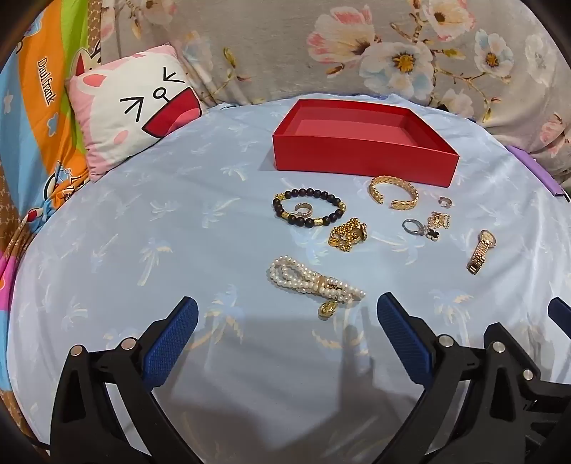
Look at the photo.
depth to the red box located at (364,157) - 0.241 m
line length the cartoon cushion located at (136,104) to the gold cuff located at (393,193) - 0.557 m
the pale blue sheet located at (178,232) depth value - 0.205 m
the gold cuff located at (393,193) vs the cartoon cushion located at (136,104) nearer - The gold cuff
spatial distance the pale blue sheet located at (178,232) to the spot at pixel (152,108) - 0.410 m
